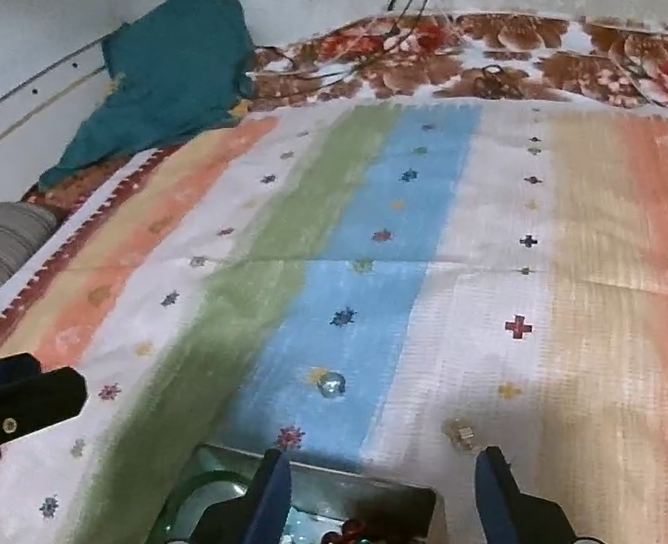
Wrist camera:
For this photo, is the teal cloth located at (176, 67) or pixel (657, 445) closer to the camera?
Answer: Pixel (657, 445).
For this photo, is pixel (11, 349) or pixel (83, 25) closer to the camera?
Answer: Pixel (11, 349).
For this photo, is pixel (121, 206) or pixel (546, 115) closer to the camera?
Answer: Pixel (546, 115).
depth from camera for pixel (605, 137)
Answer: Around 21.3 inches.
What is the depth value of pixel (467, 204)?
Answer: Around 18.8 inches.
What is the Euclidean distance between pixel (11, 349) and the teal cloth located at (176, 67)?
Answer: Around 28.3 inches.
